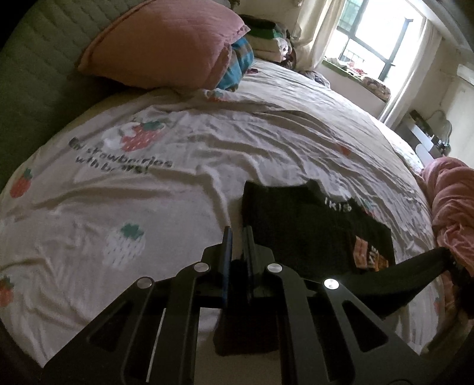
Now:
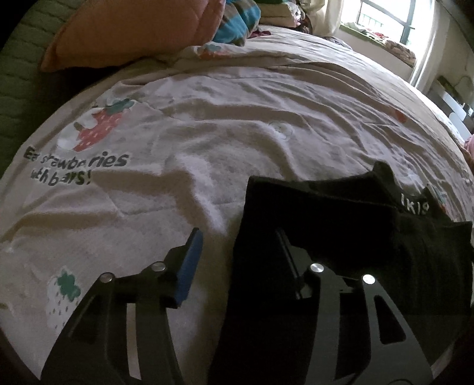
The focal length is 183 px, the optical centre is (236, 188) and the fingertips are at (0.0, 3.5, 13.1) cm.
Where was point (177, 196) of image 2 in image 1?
[204, 186]
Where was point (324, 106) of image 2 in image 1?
[284, 144]
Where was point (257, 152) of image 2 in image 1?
[242, 170]
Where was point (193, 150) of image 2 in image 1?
[210, 164]
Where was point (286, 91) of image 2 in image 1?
[261, 133]
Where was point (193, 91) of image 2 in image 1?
[205, 126]
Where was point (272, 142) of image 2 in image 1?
[250, 165]
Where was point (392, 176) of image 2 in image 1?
[319, 187]
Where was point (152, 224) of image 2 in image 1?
[192, 198]
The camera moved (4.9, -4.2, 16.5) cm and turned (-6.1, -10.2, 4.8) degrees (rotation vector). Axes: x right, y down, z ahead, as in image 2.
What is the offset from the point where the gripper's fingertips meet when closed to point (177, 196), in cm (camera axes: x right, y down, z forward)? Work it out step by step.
In image 1: (204, 186)
Lens distortion: small
With the camera's turn undone = (204, 186) rotated by (6.1, 10.2, -4.8) degrees = (236, 168)
Disparity in x = 236 − 177 = 59 px
Pixels from centre = 236 − 236 = 0 px
Depth = (focal length × move right − pixels from centre × move ahead) / disparity = (183 × 4.9 − 0 × 16.5) / 59 = (896.7 − 0) / 59 = 896.7 / 59 = 15.2 cm
Right of the camera ≈ -5.1 cm
Down from the camera ≈ 0.7 cm
From the fingertips = (right, down, depth) − fingertips = (-5.1, 0.7, 15.2) − (0.0, 3.5, 13.1) = (-5.1, -2.8, 2.1) cm
Between the fingers? no
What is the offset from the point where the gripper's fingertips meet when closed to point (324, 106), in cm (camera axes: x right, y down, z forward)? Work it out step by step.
In image 1: (284, 144)
Lens distortion: too large to triangulate
Depth by eye ≈ 24.6 cm
Right of the camera ≈ 14.1 cm
Down from the camera ≈ -13.1 cm
From the fingertips = (right, down, depth) − fingertips = (14.1, -13.1, 24.6) − (0.0, 3.5, 13.1) = (14.1, -16.6, 11.5) cm
Between the fingers? no
